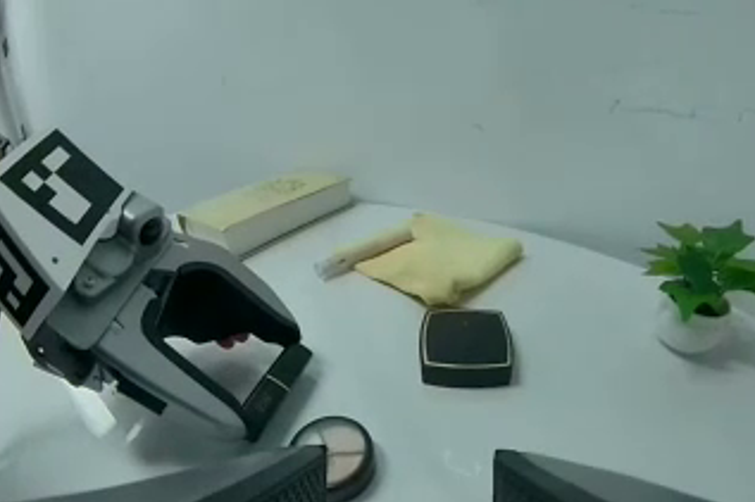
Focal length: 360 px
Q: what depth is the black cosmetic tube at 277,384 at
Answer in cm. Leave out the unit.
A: 21.8
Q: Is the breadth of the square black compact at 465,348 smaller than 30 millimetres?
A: no
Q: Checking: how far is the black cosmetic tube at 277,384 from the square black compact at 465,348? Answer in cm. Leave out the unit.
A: 13.1
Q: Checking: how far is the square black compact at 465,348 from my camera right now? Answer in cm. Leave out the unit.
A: 25.4
